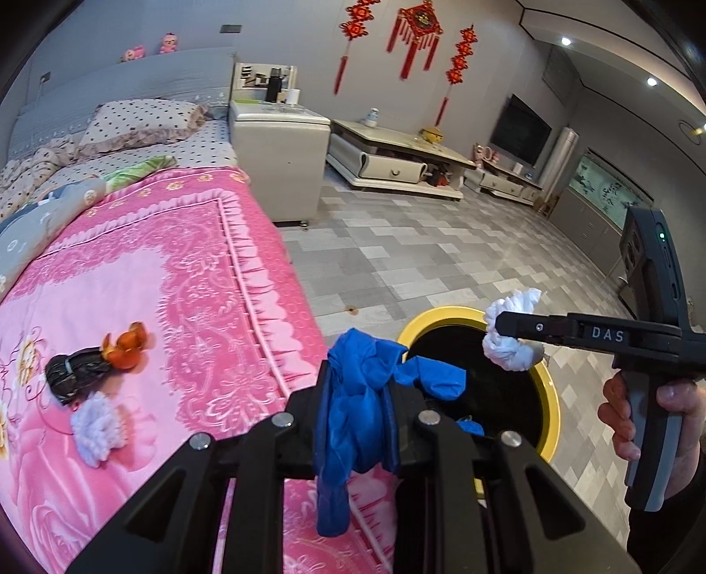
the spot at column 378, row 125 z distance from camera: 2227 millimetres
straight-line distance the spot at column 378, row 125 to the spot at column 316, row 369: 2638 millimetres
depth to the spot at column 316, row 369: 304 millimetres
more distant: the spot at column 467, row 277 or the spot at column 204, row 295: The spot at column 467, row 277
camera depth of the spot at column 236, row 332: 303 millimetres
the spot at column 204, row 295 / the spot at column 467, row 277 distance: 1473 millimetres
